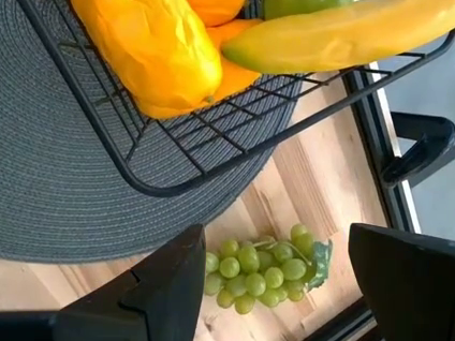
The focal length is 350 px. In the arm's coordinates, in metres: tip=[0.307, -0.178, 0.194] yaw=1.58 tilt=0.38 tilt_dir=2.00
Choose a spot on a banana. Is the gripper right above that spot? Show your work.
Banana: pixel (334, 39)
Going straight down, the gripper lands at: (177, 154)
Error right in the image ≈ 0.079 m
Error up in the image ≈ 0.079 m
Image right, in the arm's axes = (cos(yaw), sin(yaw)) = (cos(1.58), sin(1.58)) = (-0.009, 1.000)
Image up, in the arm's axes = (-sin(yaw), cos(yaw)) = (-1.000, -0.009)
Move = error right × image right + error up × image up = 0.079 × (-0.009, 1.000) + 0.079 × (-1.000, -0.009) = (-0.080, 0.078) m
Target = tip + move = (0.307, -0.178) + (-0.080, 0.078) = (0.227, -0.100) m
Distance to move = √((-0.080)² + 0.078²) = 0.112 m
Lined up (within 0.02 m)? 0.112 ≥ 0.02, so no
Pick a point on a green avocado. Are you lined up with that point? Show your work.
Green avocado: pixel (289, 0)
Going straight down, the gripper lands at: (177, 154)
Error right in the image ≈ 0.069 m
Error up in the image ≈ 0.111 m
Image right, in the arm's axes = (cos(yaw), sin(yaw)) = (cos(1.58), sin(1.58)) = (-0.009, 1.000)
Image up, in the arm's axes = (-sin(yaw), cos(yaw)) = (-1.000, -0.009)
Move = error right × image right + error up × image up = 0.069 × (-0.009, 1.000) + 0.111 × (-1.000, -0.009) = (-0.112, 0.068) m
Target = tip + move = (0.307, -0.178) + (-0.112, 0.068) = (0.195, -0.110) m
Distance to move = √((-0.112)² + 0.068²) = 0.131 m
Lined up (within 0.02 m)? 0.131 ≥ 0.02, so no
